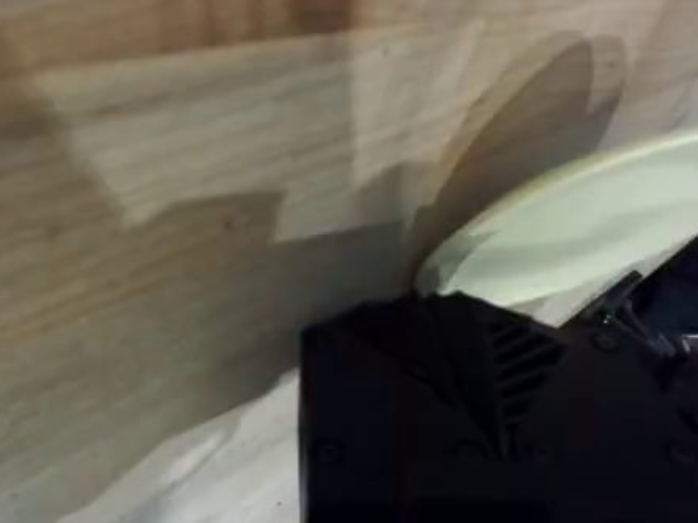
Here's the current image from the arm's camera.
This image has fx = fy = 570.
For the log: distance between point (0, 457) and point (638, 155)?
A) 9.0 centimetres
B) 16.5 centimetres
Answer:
B
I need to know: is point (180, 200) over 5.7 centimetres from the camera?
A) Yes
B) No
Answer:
A
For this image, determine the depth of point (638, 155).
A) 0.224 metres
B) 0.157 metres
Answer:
B
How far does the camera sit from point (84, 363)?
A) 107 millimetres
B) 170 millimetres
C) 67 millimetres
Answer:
A
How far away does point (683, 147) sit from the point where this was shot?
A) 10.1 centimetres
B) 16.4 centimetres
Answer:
B
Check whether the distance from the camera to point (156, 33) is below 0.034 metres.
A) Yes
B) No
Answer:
B
